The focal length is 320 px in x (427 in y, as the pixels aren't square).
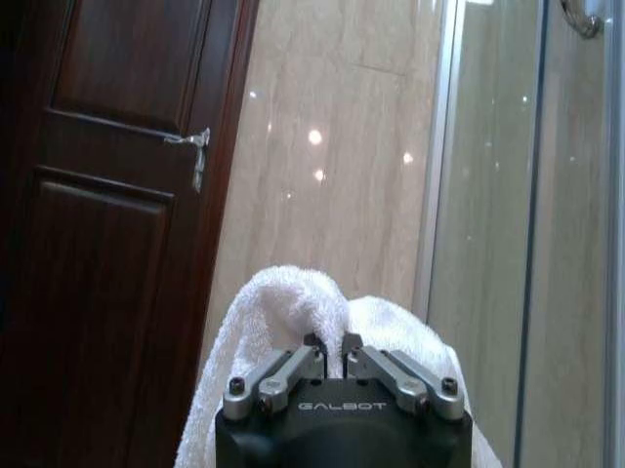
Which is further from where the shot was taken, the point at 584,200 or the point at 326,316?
the point at 584,200

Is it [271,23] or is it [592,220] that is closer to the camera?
[592,220]

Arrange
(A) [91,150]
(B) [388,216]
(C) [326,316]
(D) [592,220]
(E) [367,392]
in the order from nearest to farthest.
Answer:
(E) [367,392] → (C) [326,316] → (D) [592,220] → (B) [388,216] → (A) [91,150]

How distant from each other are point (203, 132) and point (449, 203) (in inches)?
27.29

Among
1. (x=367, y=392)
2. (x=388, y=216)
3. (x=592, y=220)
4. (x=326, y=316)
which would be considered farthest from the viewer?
(x=388, y=216)

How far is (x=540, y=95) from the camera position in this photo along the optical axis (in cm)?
43.6

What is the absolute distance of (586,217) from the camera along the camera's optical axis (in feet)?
1.166

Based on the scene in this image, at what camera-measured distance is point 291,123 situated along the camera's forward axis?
2.728ft

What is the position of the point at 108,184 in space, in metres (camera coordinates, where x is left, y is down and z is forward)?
(0.605, -0.123, 0.916)

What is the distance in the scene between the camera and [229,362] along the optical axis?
20.7 cm

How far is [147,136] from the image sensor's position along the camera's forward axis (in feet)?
3.057

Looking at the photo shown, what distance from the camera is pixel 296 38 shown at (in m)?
0.861

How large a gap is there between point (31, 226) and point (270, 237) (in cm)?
71.3

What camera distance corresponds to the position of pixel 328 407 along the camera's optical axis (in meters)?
0.125

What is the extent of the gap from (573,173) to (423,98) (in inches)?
20.06

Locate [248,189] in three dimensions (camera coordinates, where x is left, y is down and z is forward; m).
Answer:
(0.174, -0.098, 0.810)

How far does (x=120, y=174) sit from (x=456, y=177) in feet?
3.028

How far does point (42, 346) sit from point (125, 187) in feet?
1.291

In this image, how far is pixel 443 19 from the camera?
85.7 cm

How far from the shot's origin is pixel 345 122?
0.831 m

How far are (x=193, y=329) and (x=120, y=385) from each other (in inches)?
11.84

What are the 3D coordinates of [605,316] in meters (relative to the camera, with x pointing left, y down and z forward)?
(-0.292, 0.057, 0.321)

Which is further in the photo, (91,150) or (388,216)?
(91,150)
